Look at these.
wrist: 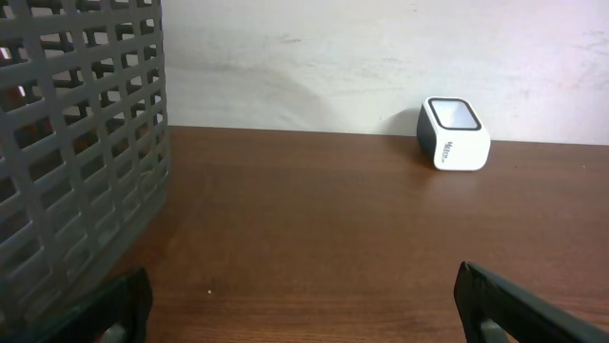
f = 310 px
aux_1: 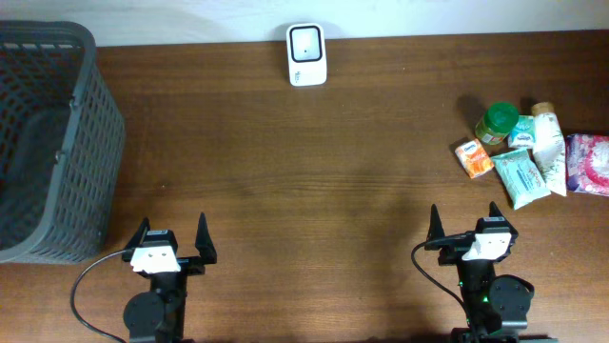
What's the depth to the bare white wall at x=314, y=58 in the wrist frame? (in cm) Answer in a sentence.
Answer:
Looking through the camera, the bare white wall at x=314, y=58 in the wrist frame is about 56.6 centimeters away.
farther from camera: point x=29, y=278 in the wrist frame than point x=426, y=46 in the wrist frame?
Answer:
No.
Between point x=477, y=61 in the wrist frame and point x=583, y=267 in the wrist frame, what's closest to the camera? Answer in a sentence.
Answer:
Of point x=477, y=61 in the wrist frame and point x=583, y=267 in the wrist frame, the camera is closer to point x=583, y=267 in the wrist frame.
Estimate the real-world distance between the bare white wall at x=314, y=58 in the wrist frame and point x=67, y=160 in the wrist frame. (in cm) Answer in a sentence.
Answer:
Measured point to point, the bare white wall at x=314, y=58 in the wrist frame and point x=67, y=160 in the wrist frame are 44.7 centimeters apart.
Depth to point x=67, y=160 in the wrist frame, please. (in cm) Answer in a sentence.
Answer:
The range from the camera to point x=67, y=160 in the wrist frame is 21.1 centimeters.
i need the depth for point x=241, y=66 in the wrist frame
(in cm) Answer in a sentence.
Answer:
Seen from the camera, point x=241, y=66 in the wrist frame lies at a depth of 57.8 centimeters.
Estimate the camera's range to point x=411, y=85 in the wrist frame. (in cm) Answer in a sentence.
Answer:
The distance between the lens and point x=411, y=85 in the wrist frame is 58.5 centimeters.
